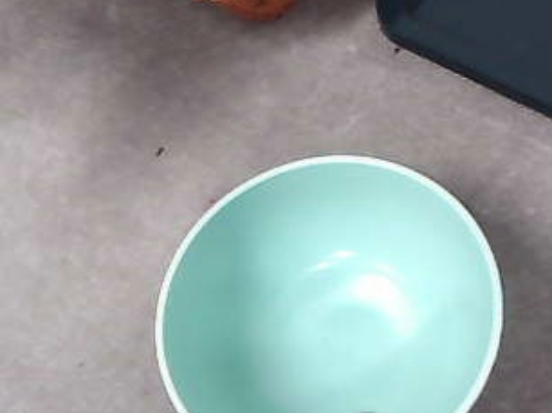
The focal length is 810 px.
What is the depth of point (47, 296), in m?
0.391
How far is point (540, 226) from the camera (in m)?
0.319
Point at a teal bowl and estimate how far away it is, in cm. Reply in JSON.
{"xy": [331, 294], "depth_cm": 33.5}
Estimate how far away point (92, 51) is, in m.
0.448
